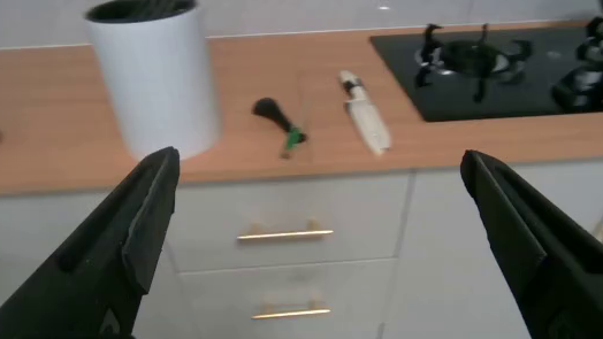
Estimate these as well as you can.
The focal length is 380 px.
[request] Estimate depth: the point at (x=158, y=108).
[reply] about 18.2 in
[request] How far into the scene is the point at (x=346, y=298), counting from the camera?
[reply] about 28.3 in
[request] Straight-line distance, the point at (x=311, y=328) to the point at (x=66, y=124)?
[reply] about 23.3 in
